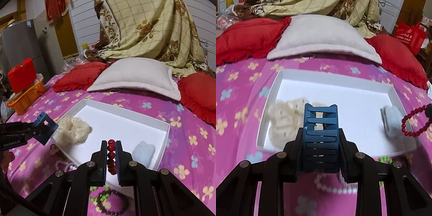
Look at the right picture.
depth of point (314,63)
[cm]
39.2 cm.
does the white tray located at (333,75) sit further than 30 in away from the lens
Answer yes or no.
No.
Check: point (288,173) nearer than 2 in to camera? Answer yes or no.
No.
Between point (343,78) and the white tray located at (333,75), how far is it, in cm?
2.8 cm.
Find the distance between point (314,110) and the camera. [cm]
11.0 cm.
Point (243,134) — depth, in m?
0.207 m.
